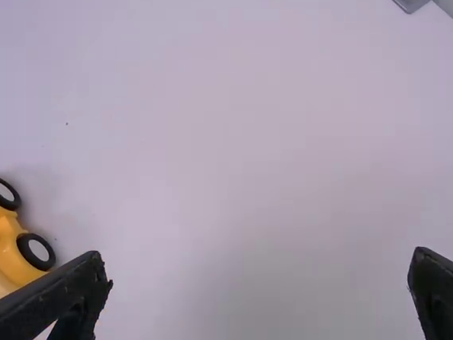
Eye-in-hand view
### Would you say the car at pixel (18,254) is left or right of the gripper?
left

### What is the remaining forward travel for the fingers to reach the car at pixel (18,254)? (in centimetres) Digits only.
6.5

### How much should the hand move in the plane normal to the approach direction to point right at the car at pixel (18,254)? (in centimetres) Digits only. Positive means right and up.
-13.9, -5.9

